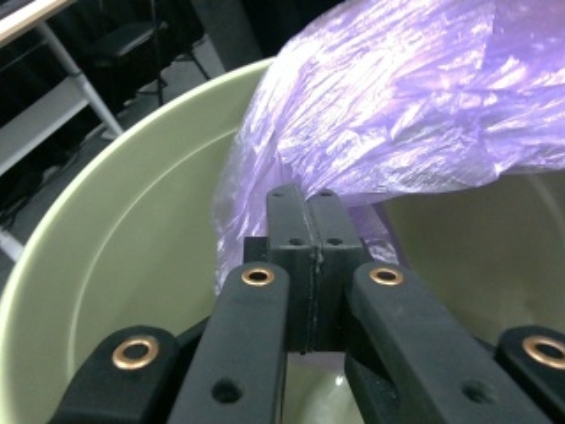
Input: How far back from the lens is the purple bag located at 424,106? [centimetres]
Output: 13.3 centimetres.
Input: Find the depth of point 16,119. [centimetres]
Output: 166.6 centimetres.
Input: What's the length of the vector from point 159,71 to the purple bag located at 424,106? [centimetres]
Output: 197.7 centimetres.
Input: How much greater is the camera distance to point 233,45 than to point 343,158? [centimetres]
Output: 127.2 centimetres.
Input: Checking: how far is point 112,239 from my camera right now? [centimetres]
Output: 19.6 centimetres.
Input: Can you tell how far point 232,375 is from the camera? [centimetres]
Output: 5.3 centimetres.
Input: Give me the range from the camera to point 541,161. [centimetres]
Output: 11.3 centimetres.
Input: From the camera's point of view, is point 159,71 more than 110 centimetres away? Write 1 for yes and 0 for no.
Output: 1
